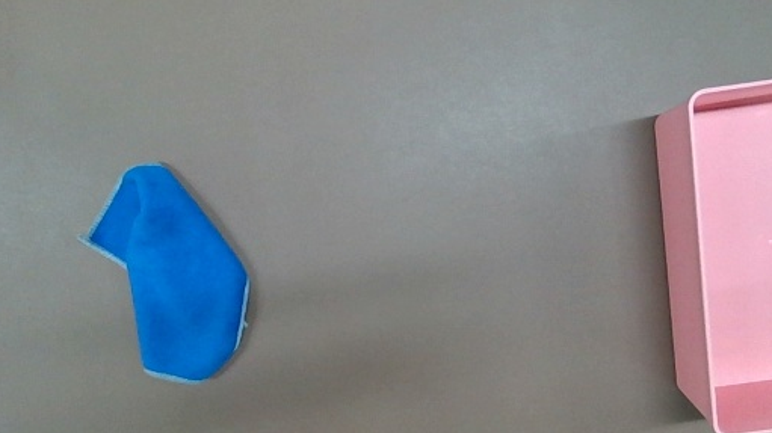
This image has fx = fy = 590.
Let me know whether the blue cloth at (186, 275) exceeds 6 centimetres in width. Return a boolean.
True
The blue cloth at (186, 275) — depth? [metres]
0.620 metres
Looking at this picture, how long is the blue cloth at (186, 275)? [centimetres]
23.3 centimetres
